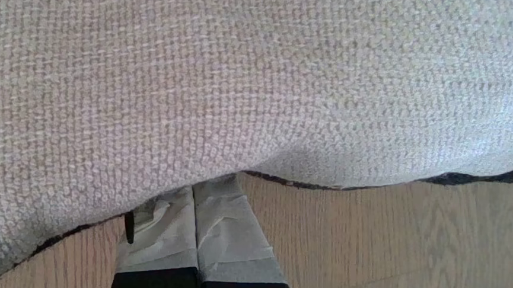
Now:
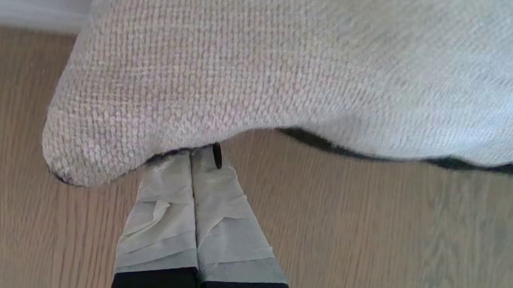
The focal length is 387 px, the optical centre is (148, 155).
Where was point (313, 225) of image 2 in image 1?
[305, 215]
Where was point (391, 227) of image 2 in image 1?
[385, 205]
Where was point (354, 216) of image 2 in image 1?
[346, 199]
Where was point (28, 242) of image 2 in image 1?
[3, 280]
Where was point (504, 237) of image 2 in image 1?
[499, 197]
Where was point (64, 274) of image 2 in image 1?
out of view
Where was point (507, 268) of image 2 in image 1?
[507, 228]
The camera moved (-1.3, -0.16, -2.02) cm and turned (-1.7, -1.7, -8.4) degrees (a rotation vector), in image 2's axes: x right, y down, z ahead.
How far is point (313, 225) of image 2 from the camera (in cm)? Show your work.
In image 1: (305, 215)
Lens distortion: small
With the camera's turn undone = (305, 215) rotated by (1.7, 1.7, 8.4) degrees = (308, 227)
Shift in x = 308 - 313 = -5 px, too small to triangulate
Depth by eye ~ 39.3 cm
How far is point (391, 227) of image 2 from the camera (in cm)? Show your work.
In image 1: (385, 205)
Lens distortion: small
With the camera's turn undone = (385, 205) rotated by (1.7, 1.7, 8.4) degrees = (391, 230)
Shift in y = 230 - 227 = 3 px, too small to triangulate
Depth by eye ~ 42.6 cm
